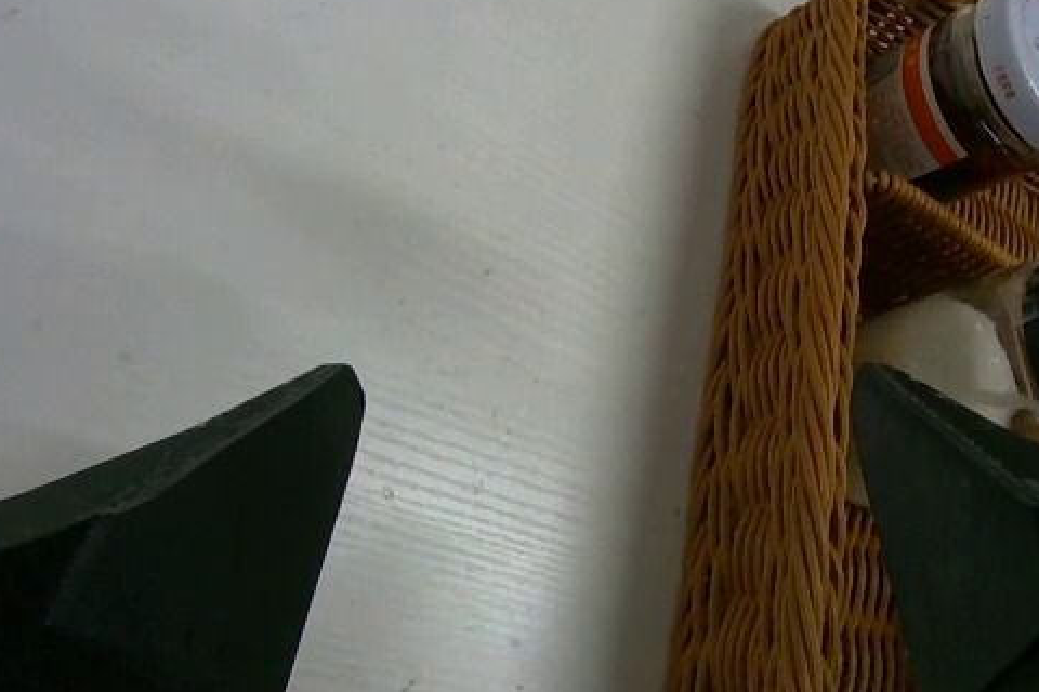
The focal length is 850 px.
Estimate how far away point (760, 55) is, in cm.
33.7
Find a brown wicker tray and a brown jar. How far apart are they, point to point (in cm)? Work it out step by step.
Brown wicker tray: pixel (786, 636), depth ≈ 20.0 cm
Brown jar: pixel (994, 94), depth ≈ 26.3 cm
Offset in the image plane ≈ 16.3 cm
Depth offset = 26.3 − 20.0 = 6.3 cm
Straight-line distance = √(offset in the image plane² + depth offset²) = √(16.3² + 6.3²) = 17.5 cm
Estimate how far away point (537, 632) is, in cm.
22.2
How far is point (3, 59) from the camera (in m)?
0.195
